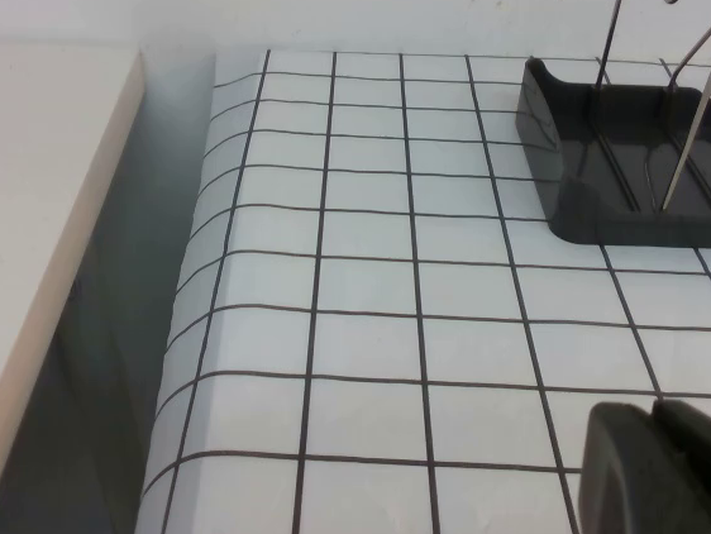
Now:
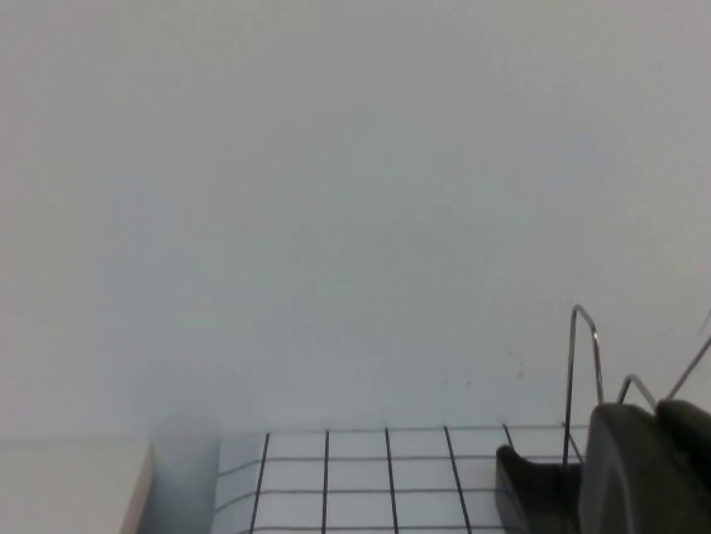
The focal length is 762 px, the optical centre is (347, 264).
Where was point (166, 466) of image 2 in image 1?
[157, 80]
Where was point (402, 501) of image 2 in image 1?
[415, 117]
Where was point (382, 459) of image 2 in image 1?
[394, 80]
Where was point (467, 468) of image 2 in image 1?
[487, 92]
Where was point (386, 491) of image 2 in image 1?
[397, 107]
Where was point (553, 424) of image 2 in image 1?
[586, 58]
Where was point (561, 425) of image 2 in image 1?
[595, 60]
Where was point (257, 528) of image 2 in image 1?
[256, 130]
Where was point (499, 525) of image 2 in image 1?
[517, 142]
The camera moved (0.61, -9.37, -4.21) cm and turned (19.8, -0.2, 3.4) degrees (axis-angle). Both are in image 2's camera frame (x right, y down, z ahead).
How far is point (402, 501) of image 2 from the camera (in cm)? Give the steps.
Match in image 1: (415, 117)
Lens distortion: small
With the camera's turn undone = (415, 117) rotated by (-19.8, 0.2, -3.4) degrees = (416, 379)
Shift in y = 379 − 501 = -122 px
Pixels from centre = 379 − 264 = 115 px
Depth = (focal length × move down − pixels from centre × move ahead) ÷ shift = (762 × (-9.37) − 115 × (-4.21)) ÷ (-122) = (-7139.94 − (-484.15)) ÷ (-122) = -6655.79 ÷ (-122) = 54.6 cm
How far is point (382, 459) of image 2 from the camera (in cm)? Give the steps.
Match in image 1: (394, 80)
Lens distortion: small
With the camera's turn undone = (394, 80) rotated by (-19.8, 0.2, -3.4) degrees = (393, 344)
Shift in y = 344 − 459 = -115 px
Pixels from centre = 344 − 264 = 80 px
Depth = (focal length × move down − pixels from centre × move ahead) ÷ shift = (762 × (-9.37) − 80 × (-4.21)) ÷ (-115) = (-7139.94 − (-336.8)) ÷ (-115) = -6803.14 ÷ (-115) = 59.2 cm
